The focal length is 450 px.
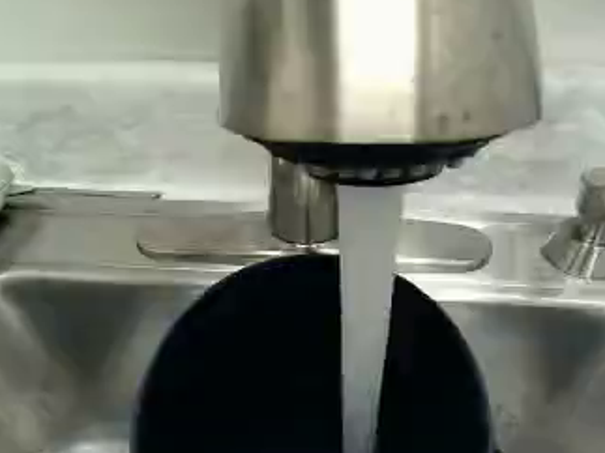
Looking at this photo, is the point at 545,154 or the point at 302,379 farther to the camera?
the point at 545,154

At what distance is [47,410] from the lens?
36.7 cm

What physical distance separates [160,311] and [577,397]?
0.305m

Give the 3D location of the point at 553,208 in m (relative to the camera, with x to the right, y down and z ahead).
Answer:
(0.201, -0.013, 0.366)

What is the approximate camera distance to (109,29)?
0.390 meters

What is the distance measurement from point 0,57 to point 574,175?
0.473 metres

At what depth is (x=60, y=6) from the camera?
0.386m

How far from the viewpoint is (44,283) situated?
326 mm

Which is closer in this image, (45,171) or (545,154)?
(545,154)

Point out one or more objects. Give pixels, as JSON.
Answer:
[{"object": "single white stream", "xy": [364, 336]}]

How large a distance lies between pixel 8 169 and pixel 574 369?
467 mm

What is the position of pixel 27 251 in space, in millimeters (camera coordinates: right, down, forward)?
(-209, 21, 348)

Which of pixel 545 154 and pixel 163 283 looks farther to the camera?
pixel 545 154

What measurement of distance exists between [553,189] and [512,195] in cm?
3.1

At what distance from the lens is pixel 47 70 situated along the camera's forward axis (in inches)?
15.49

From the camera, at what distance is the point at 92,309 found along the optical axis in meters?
0.331

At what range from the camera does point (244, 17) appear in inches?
3.04

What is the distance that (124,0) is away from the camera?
1.240ft
